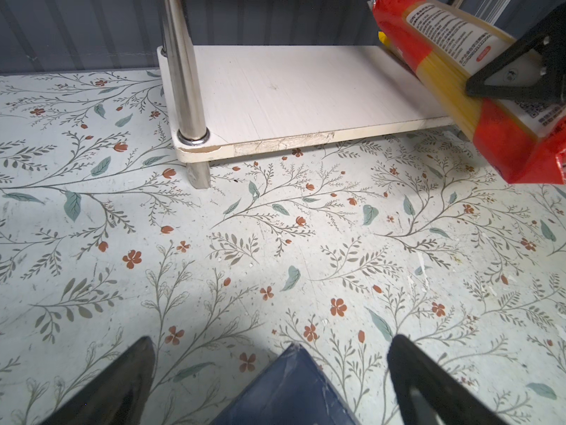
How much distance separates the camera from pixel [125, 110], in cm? 32.7
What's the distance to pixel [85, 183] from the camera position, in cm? 25.1
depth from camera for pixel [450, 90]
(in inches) 10.7
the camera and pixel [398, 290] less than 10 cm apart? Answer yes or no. No.
